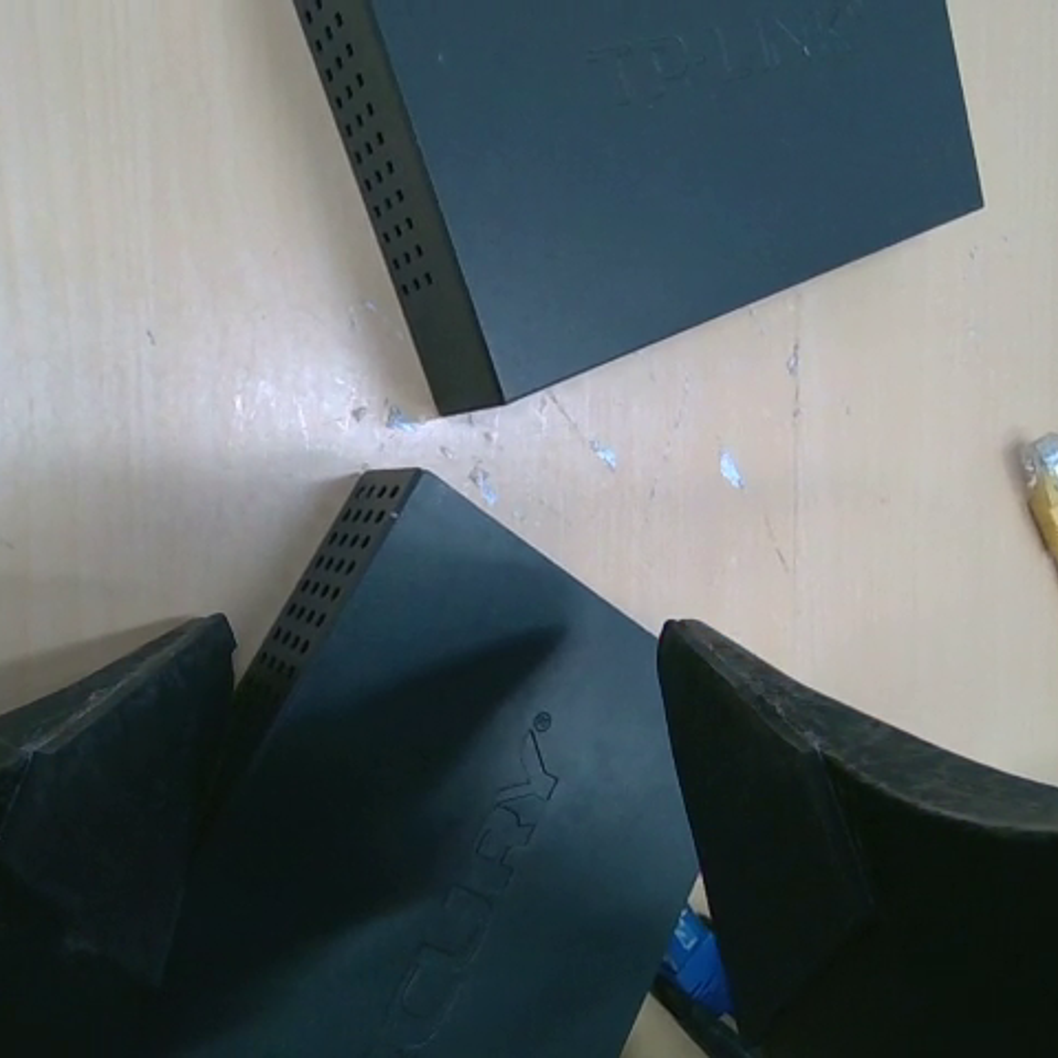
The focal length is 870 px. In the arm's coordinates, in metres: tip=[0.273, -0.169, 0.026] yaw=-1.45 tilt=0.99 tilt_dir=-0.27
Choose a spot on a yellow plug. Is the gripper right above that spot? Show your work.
Yellow plug: pixel (1054, 494)
Going straight down, the gripper lands at: (446, 635)
Gap right in the picture: about 0.229 m
Gap up in the picture: about 0.029 m
Picture right, in the arm's axes = (cos(yaw), sin(yaw)) = (cos(-1.45), sin(-1.45)) = (0.121, -0.993)
Picture up, in the arm's axes = (-sin(yaw), cos(yaw)) = (0.993, 0.121)
Move = gap right * picture right + gap up * picture up = 0.229 * (0.121, -0.993) + 0.029 * (0.993, 0.121) = (0.057, -0.224) m
New position = tip + move = (0.273, -0.169) + (0.057, -0.224) = (0.330, -0.393) m
Length of the move = sqrt(0.057^2 + (-0.224)^2) = 0.231 m
Lined up (within 0.02 m)? 0.231 >= 0.02, so no
